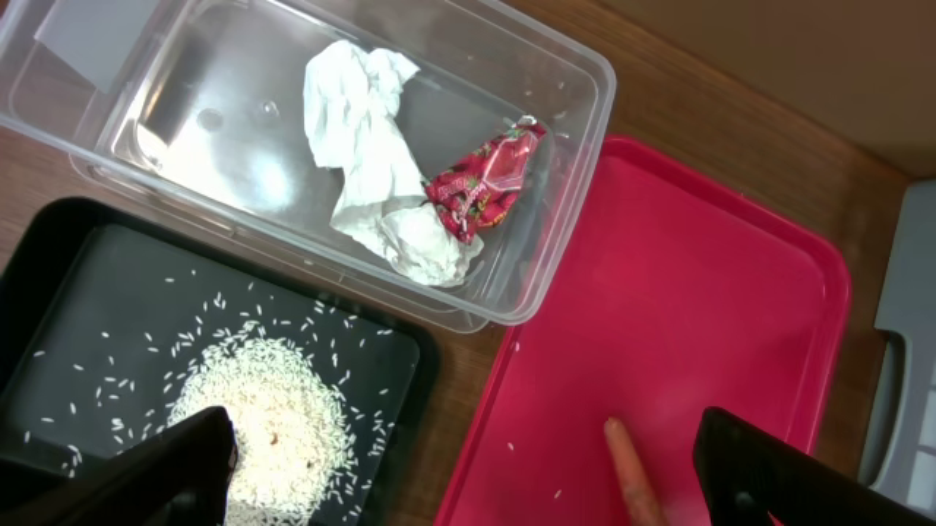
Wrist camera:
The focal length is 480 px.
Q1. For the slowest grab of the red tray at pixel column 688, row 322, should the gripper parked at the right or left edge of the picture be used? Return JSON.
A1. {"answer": "left"}

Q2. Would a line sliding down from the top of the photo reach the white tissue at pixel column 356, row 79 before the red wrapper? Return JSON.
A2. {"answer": "yes"}

